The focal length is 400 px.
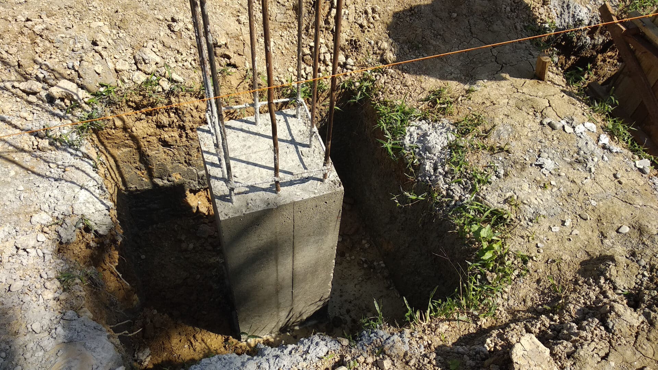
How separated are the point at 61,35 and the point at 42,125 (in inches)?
32.9

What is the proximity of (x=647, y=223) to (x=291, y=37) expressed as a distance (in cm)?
350

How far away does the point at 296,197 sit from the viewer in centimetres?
254

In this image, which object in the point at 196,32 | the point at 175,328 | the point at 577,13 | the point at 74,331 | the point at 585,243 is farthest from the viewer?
the point at 577,13

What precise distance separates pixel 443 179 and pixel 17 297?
3.00m

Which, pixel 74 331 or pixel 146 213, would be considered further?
pixel 146 213

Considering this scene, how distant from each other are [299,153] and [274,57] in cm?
174

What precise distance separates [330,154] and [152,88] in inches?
75.1

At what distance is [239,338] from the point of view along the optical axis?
3668 millimetres

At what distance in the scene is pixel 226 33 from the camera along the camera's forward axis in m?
3.82

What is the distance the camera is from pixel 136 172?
148 inches

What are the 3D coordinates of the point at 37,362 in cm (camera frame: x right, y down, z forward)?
(-157, 96, 218)

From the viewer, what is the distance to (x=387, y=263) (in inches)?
164

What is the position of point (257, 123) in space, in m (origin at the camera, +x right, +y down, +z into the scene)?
(-0.51, -0.44, 2.86)

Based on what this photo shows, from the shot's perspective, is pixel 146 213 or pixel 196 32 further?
pixel 146 213

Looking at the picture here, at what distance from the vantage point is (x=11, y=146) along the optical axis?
3041 millimetres

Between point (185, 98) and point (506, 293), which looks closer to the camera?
point (506, 293)

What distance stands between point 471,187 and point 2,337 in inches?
126

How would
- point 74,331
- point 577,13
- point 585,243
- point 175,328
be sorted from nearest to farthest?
point 74,331 < point 585,243 < point 175,328 < point 577,13

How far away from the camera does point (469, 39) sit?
4410mm

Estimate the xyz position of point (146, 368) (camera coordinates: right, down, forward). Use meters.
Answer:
(-1.44, 1.45, 3.20)

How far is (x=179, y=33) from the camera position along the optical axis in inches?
147

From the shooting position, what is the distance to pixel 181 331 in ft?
11.6
